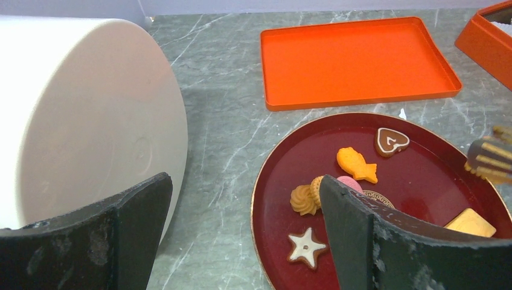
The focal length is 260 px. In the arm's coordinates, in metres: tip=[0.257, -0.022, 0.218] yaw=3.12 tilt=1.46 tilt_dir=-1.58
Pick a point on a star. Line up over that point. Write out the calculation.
Star: at (306, 250)
Spot straight below the gripper: (259, 246)
Gap right in the image ~ 0.055 m
Gap up in the image ~ -0.003 m
Image right, in the arm's axes = (cos(yaw), sin(yaw)) = (cos(3.12), sin(3.12)) = (-1.000, 0.022)
Image up, in the arm's axes = (-sin(yaw), cos(yaw)) = (-0.022, -1.000)
Move = gap right * image right + gap up * image up = 0.055 * (-1.000, 0.022) + (-0.003) * (-0.022, -1.000) = (-0.055, 0.004) m
New position = tip + move = (0.257, -0.022) + (-0.055, 0.004) = (0.202, -0.018) m
Length of the move = sqrt((-0.055)**2 + 0.004**2) = 0.055 m
Lined up before the move (within 0.02 m)? 0.055 >= 0.02, so no
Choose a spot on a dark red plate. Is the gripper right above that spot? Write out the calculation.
Dark red plate: at (425, 183)
Spot straight below the gripper: (259, 246)
Gap right in the image ~ 0.224 m
Gap up in the image ~ 0.083 m
Image right, in the arm's axes = (cos(yaw), sin(yaw)) = (cos(3.12), sin(3.12)) = (-1.000, 0.022)
Image up, in the arm's axes = (-sin(yaw), cos(yaw)) = (-0.022, -1.000)
Move = gap right * image right + gap up * image up = 0.224 * (-1.000, 0.022) + 0.083 * (-0.022, -1.000) = (-0.226, -0.078) m
New position = tip + move = (0.257, -0.022) + (-0.226, -0.078) = (0.031, -0.100) m
Length of the move = sqrt((-0.226)**2 + (-0.078)**2) = 0.239 m
Lined up (within 0.02 m)? 0.239 >= 0.02, so no
